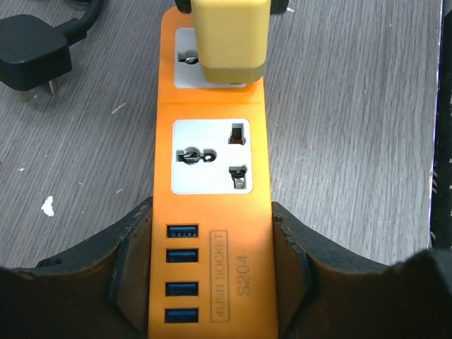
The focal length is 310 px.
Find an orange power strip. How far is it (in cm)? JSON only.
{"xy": [212, 287], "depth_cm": 11.4}
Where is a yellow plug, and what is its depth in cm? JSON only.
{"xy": [232, 21], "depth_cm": 10.0}
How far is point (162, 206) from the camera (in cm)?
12.3
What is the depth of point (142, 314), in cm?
11.1
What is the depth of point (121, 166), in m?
0.163
